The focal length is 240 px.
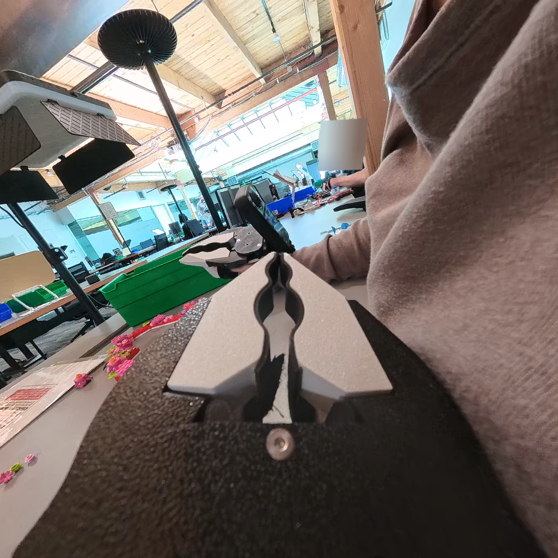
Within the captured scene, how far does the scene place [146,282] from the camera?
506 millimetres

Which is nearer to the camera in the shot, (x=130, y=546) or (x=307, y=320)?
(x=130, y=546)

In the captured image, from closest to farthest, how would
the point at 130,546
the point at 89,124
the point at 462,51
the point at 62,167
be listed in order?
1. the point at 130,546
2. the point at 462,51
3. the point at 89,124
4. the point at 62,167

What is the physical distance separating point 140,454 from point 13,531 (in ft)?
0.849

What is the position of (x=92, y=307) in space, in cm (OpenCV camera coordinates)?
(-51.2, 8.1, 64.8)

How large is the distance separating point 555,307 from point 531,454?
0.100 ft

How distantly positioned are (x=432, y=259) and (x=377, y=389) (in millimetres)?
43

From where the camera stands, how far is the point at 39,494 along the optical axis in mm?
197

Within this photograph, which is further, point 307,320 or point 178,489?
point 307,320

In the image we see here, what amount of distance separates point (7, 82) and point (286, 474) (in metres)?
0.609

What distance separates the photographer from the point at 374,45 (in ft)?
4.113

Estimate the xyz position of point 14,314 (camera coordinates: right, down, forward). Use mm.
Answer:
(-1834, 255, 1635)

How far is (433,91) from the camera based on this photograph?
9.1 centimetres

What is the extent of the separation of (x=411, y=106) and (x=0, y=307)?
2.357m

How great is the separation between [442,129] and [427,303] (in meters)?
0.075

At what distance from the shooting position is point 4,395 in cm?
41.3

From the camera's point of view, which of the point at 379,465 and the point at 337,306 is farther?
the point at 337,306

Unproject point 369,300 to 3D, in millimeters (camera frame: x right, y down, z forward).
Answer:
(47, 11, 123)

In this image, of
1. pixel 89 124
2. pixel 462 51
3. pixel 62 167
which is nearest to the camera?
pixel 462 51

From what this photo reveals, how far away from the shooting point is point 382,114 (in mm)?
1346

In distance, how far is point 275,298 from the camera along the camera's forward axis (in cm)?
39.9

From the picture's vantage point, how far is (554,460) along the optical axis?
1.79 inches

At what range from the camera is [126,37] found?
1218 millimetres
